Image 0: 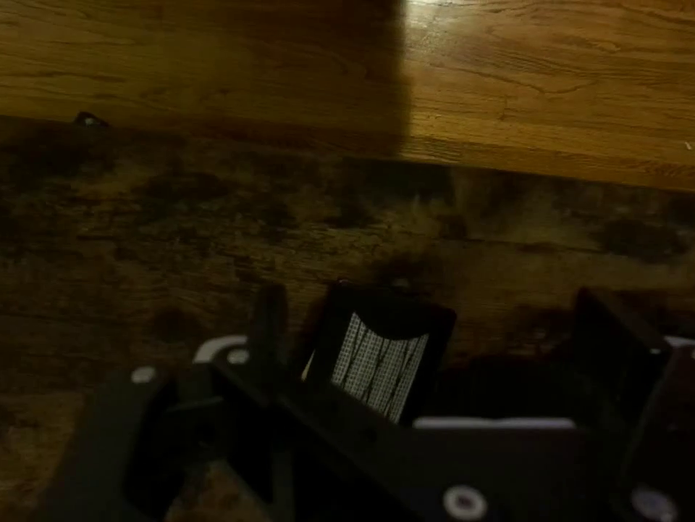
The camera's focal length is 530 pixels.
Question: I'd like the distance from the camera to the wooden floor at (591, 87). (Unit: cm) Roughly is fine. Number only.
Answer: 115

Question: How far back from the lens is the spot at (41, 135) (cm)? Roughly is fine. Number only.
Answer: 33

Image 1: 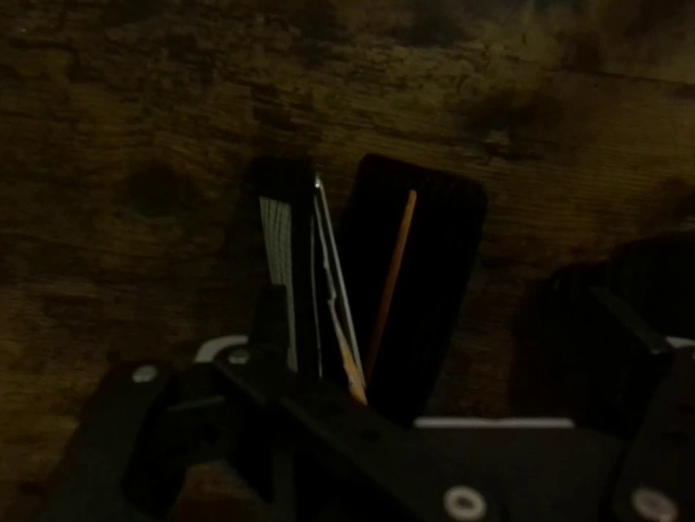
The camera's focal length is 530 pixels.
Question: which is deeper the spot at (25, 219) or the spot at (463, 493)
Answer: spot at (25, 219)

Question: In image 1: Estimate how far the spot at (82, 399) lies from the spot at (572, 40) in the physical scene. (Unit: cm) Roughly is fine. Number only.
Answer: 30

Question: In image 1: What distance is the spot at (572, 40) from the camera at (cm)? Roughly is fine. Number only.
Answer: 25

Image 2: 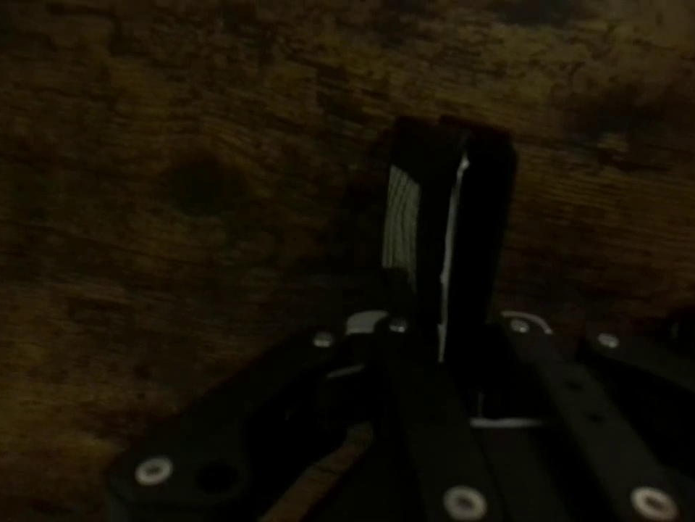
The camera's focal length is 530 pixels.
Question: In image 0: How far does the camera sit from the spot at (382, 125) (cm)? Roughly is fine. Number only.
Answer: 111

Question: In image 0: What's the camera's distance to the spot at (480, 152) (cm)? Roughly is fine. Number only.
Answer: 114

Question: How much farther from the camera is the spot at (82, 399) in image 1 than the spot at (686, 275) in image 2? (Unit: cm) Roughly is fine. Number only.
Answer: 4

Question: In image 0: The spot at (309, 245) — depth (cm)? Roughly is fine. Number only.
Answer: 37

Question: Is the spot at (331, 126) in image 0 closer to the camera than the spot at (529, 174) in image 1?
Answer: No

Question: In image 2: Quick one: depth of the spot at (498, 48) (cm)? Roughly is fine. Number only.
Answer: 20

